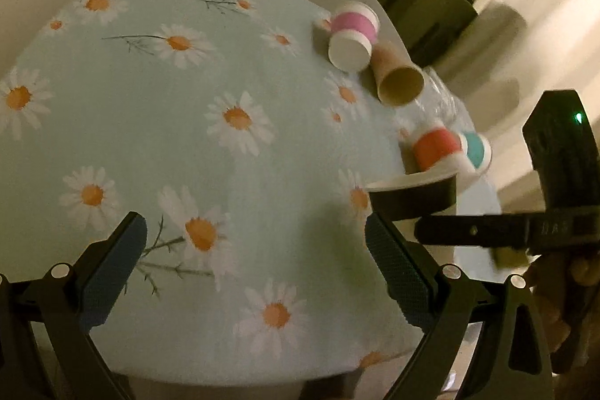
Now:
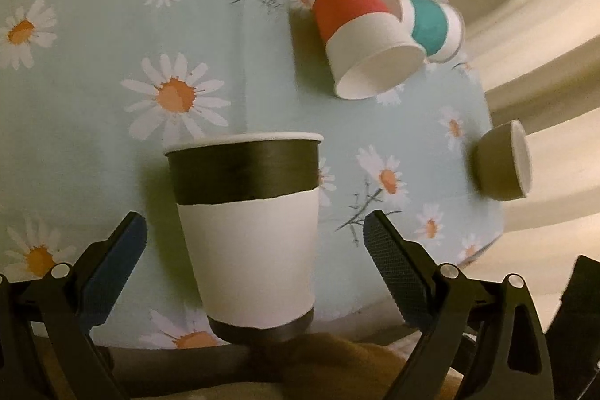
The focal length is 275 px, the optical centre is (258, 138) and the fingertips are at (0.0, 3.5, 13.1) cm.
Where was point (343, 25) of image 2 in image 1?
[440, 159]
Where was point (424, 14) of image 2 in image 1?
[472, 145]
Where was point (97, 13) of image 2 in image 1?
[300, 125]
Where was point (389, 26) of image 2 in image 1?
[462, 159]
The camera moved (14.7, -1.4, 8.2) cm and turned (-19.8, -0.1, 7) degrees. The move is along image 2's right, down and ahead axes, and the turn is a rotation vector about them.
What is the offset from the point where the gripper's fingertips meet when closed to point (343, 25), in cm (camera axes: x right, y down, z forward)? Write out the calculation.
Same point in image 1: (440, 159)
Lens distortion: too large to triangulate
Depth: about 16.9 cm
Right of the camera: about 5.8 cm
Down from the camera: about -7.7 cm
From the fingertips = (right, down, depth) - fingertips = (5.8, -7.7, 16.9) - (0.0, 3.5, 13.1) = (5.8, -11.2, 3.8) cm
Would closing now pinch that exact spot? no
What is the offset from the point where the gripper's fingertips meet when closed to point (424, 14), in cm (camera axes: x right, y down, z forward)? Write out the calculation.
Same point in image 1: (472, 145)
Lens distortion: too large to triangulate
Depth: about 20.5 cm
Right of the camera: about 15.8 cm
Down from the camera: about -11.8 cm
From the fingertips = (right, down, depth) - fingertips = (15.8, -11.8, 20.5) - (0.0, 3.5, 13.1) = (15.8, -15.3, 7.4) cm
Would closing now pinch that exact spot? no
